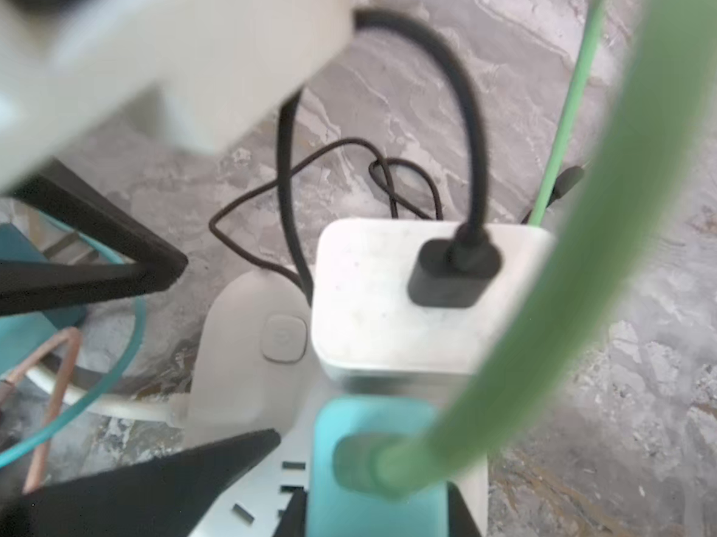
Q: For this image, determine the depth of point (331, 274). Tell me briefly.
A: I'd say 9 cm.
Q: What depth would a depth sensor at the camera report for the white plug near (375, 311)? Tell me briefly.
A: The white plug near (375, 311) sits about 8 cm away.
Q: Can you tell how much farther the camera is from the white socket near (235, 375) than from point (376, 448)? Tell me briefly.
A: I'd say 6 cm.
